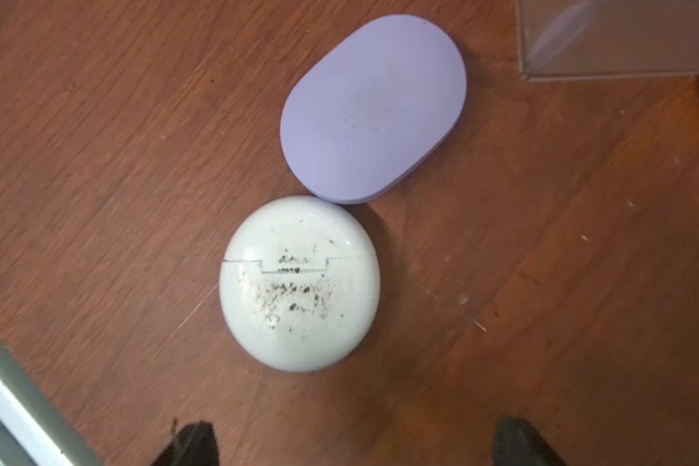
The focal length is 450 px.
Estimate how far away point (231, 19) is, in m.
0.16
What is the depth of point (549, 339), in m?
0.14
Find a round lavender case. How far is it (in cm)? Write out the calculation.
Pixel: (374, 106)
Edges: (296, 177), (451, 39)
Size in pixels = sqrt((451 - 296)**2 + (177 - 39)**2) = 208 px
Physical size ~ 5.8 cm
Depth = focal length * physical size / size in pixels = 450 * 5.8 / 208 = 12.5 cm
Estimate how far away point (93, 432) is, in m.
0.15
